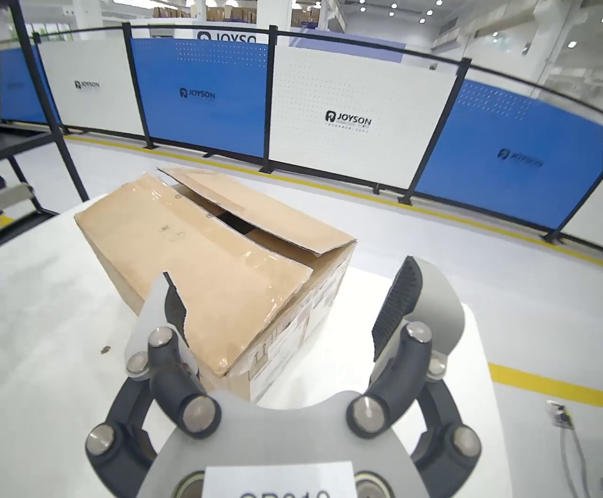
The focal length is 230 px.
distance from camera to pixel (353, 126)?
A) 4.31 m
B) 2.04 m

B

I'd like the distance from the camera to pixel (345, 83).
A) 1.85 m
B) 0.99 m

A

How far is pixel (105, 64) from me, looking through this camera?
A) 1.06 m
B) 1.52 m
C) 2.17 m

C

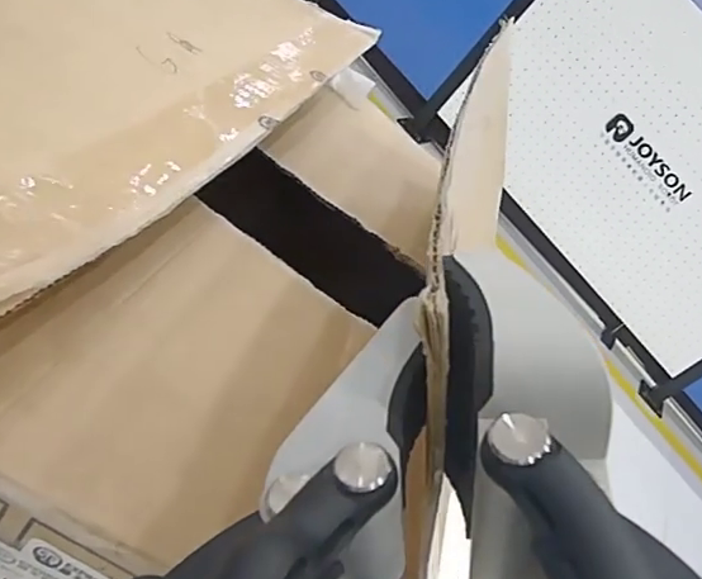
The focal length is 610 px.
distance from camera to pixel (683, 228)?
A) 2.15 m
B) 3.38 m

A

I'd like the distance from the camera to pixel (654, 387).
A) 2.37 m
B) 5.21 m
C) 1.08 m
D) 11.43 m

A

How far is pixel (636, 425) from me, looking through this camera?
A) 2.11 m
B) 4.24 m
C) 1.49 m
D) 2.99 m

A

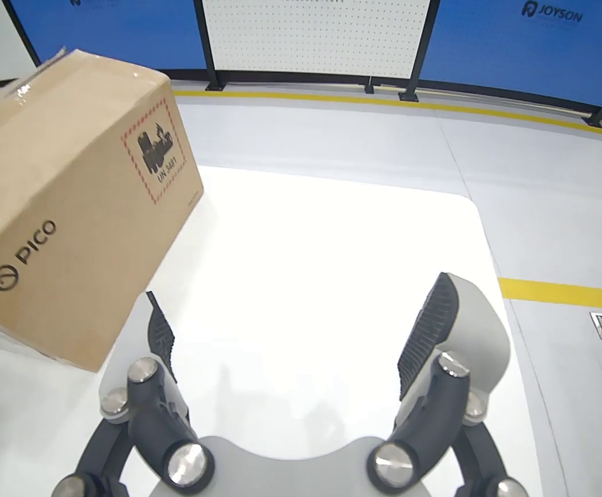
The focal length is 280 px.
distance from camera to pixel (427, 31)?
A) 1.86 m
B) 1.29 m

A

I'd like the distance from the camera to pixel (239, 50).
A) 10.17 m
B) 5.99 m
C) 2.08 m
D) 3.53 m

C

How far is pixel (528, 291) from me, looking through this camera?
A) 1.01 m
B) 2.17 m
C) 4.66 m

A

